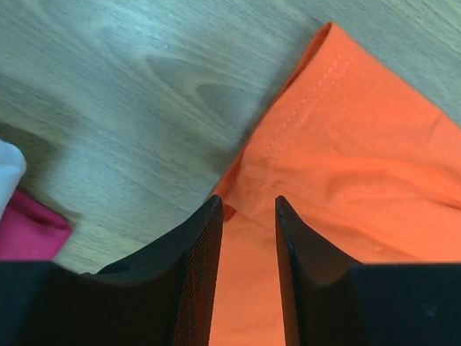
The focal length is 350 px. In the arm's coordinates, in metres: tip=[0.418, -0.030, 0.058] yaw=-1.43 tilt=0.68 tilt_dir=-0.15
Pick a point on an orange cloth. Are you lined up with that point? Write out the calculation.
Orange cloth: at (369, 161)
Spot straight below the gripper: (233, 180)
Offset right in the image ~ 0.077 m
Offset up in the image ~ 0.007 m
Image right, in the arm's axes = (cos(yaw), sin(yaw)) = (cos(-1.43), sin(-1.43)) = (0.140, -0.990)
Image up, in the arm's axes = (-sin(yaw), cos(yaw)) = (0.990, 0.140)
Move = offset right * image right + offset up * image up = 0.077 * (0.140, -0.990) + 0.007 * (0.990, 0.140) = (0.018, -0.075) m
Goal = tip + move = (0.418, -0.030) + (0.018, -0.075) = (0.436, -0.105) m
Length of the move = sqrt(0.018**2 + (-0.075)**2) = 0.077 m
Lined up (within 0.02 m)? 0.077 >= 0.02, so no
